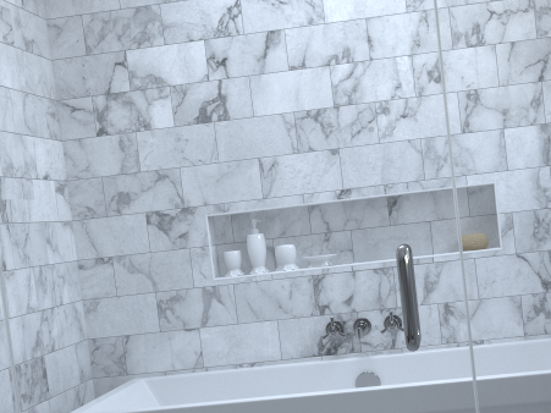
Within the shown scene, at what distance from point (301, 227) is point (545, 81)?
1.67 metres

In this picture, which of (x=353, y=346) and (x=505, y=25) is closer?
(x=353, y=346)

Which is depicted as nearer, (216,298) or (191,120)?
(216,298)

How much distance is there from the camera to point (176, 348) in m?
5.93

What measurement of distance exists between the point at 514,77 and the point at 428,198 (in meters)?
0.89

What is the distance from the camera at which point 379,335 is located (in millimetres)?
5784

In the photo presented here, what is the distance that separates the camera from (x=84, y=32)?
22.2ft

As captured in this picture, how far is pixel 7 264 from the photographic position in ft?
18.7

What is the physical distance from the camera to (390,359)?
568cm

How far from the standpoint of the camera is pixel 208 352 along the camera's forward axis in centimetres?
588

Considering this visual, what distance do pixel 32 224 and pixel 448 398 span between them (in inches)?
98.9

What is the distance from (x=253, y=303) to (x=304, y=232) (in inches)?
20.6

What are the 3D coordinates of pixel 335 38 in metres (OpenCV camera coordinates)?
(0.36, -0.99, 6.50)

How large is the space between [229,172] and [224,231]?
1.10ft

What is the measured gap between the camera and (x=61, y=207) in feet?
20.6

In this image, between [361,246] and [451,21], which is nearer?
[361,246]

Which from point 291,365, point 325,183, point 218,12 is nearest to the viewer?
point 291,365

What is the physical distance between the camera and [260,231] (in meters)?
6.19

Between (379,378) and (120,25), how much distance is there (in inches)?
107

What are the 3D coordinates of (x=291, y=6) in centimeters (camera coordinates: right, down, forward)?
(10, -119, 661)

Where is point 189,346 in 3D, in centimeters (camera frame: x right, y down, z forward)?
(-47, 77, 592)

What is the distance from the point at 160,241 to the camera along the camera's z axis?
617cm

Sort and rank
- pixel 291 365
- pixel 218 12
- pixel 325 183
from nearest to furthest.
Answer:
pixel 291 365 → pixel 325 183 → pixel 218 12
